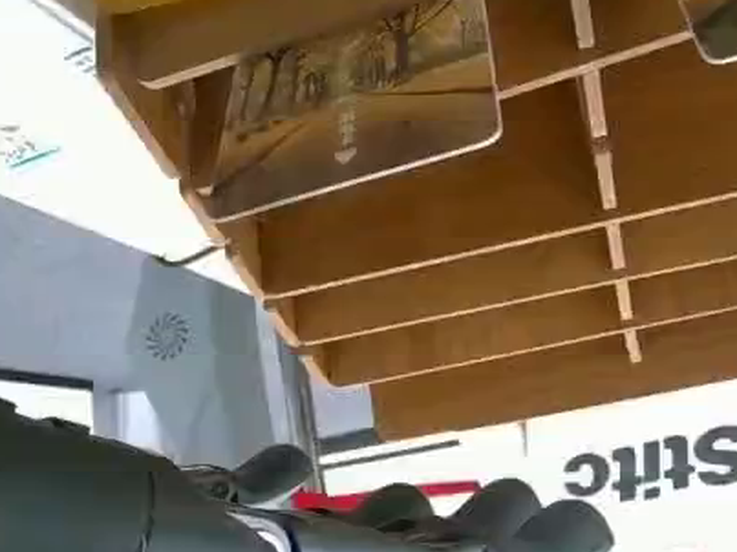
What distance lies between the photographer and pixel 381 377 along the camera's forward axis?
269 millimetres

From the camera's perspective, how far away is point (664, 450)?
987mm

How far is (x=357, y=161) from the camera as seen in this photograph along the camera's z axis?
146mm

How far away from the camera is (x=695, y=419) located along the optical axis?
98.3 cm

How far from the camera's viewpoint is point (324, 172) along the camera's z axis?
14.8 centimetres

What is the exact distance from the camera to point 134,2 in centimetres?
19.0

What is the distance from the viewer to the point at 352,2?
0.173 meters

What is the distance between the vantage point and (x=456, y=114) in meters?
0.146

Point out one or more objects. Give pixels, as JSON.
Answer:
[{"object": "rack", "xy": [650, 169]}]
